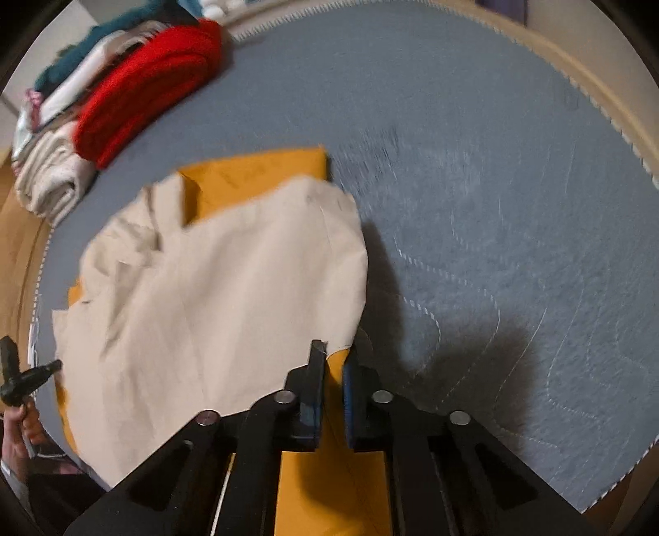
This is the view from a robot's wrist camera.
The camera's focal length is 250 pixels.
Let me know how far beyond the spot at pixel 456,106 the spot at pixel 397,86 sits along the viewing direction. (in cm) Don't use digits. four centimetres
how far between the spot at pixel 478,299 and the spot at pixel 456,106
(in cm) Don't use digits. twenty-four centimetres
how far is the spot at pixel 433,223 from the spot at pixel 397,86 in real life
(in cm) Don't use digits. twenty-two centimetres
